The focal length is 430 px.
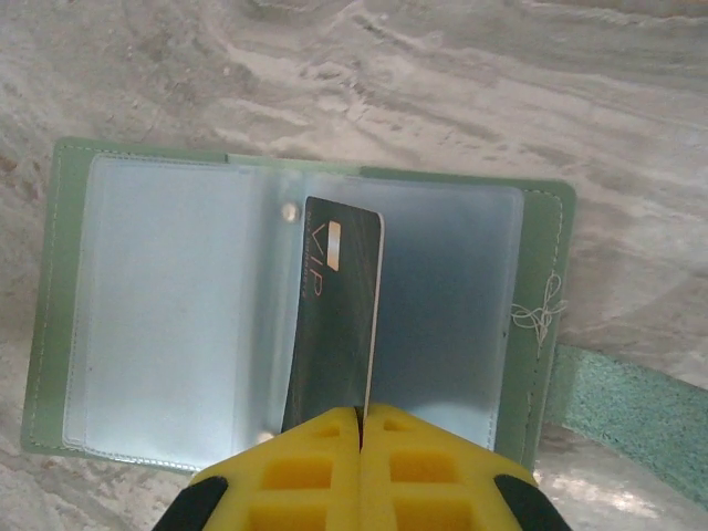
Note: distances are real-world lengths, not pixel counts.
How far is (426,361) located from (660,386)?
0.192ft

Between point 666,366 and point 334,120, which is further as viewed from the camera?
point 334,120

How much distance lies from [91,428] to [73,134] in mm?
111

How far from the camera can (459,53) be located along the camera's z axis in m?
0.118

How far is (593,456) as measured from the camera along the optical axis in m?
0.113

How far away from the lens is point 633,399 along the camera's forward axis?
109 mm

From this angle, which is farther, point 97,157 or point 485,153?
point 97,157

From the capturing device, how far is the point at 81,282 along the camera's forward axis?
0.161 metres

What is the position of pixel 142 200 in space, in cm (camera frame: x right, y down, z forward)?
(-7.5, -2.3, 15.1)

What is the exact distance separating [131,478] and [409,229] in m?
0.137

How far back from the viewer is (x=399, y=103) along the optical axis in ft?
0.406

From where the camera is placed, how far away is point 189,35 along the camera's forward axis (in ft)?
0.469

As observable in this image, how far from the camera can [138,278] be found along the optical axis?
15.3cm

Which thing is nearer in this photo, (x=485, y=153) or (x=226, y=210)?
(x=485, y=153)

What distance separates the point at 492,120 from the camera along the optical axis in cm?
11.7

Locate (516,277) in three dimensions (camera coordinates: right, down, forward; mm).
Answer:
(43, 3, 115)

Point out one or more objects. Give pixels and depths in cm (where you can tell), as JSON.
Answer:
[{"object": "clear sleeve", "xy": [178, 309]}, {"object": "open holder", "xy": [543, 253], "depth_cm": 11.4}]

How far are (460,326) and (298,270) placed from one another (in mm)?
52
